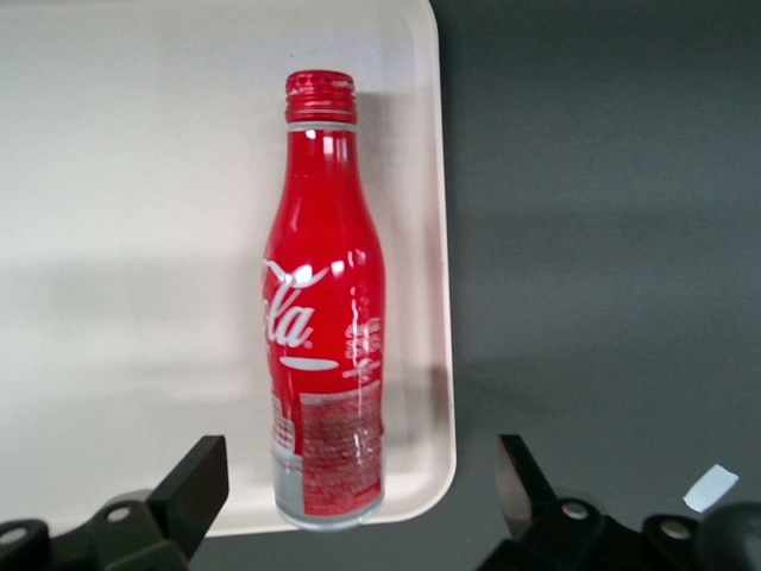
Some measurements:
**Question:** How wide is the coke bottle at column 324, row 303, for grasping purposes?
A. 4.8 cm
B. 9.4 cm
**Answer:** A

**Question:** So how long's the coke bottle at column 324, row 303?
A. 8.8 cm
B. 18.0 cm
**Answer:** B

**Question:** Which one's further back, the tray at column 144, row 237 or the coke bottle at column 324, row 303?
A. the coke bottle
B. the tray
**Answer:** B

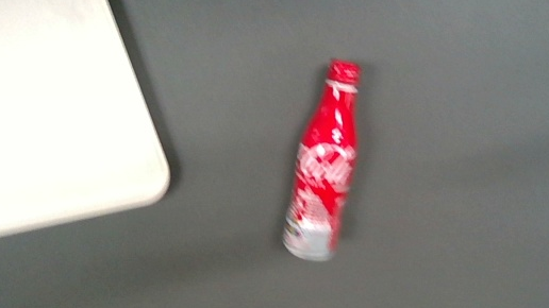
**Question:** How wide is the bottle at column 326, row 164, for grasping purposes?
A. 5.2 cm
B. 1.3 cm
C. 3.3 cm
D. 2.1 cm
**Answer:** A

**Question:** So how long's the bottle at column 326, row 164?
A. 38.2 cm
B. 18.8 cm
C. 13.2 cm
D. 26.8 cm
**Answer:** B

